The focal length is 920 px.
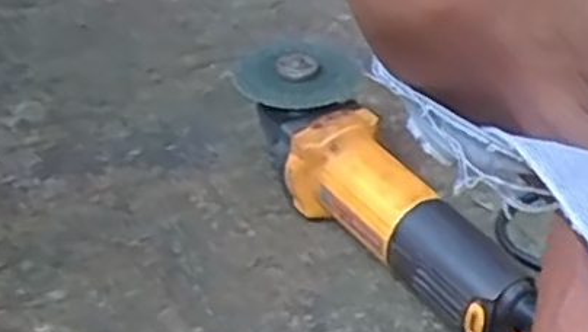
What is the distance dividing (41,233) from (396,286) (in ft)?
0.84

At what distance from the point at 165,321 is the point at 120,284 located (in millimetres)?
49

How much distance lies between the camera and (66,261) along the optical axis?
64.2cm

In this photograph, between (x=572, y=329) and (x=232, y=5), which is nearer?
(x=572, y=329)

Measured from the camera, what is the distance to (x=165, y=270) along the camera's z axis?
0.63 metres

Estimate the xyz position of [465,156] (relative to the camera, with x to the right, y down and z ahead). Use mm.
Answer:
(41, -2, 221)

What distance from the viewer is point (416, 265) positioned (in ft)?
1.82

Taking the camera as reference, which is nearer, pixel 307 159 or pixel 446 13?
pixel 446 13

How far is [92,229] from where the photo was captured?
671 millimetres

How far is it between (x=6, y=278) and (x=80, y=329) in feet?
0.26

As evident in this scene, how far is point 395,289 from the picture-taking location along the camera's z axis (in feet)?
1.97

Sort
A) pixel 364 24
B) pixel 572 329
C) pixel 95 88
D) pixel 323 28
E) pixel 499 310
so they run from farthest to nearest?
1. pixel 323 28
2. pixel 95 88
3. pixel 499 310
4. pixel 572 329
5. pixel 364 24

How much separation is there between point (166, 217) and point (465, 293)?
248 mm

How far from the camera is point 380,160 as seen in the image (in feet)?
1.98

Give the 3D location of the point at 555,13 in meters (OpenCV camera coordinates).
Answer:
(0.051, -0.030, 0.177)

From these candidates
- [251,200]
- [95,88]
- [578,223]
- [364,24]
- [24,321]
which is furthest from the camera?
[95,88]

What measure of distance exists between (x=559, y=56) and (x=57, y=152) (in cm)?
62.1

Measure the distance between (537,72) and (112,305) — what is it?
0.46m

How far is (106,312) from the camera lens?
599 mm

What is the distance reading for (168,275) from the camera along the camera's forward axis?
24.50 inches

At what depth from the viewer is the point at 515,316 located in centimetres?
52.3

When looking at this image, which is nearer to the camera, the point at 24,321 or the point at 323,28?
the point at 24,321

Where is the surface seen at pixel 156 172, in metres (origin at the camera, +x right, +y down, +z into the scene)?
(-0.105, 0.005, 0.725)
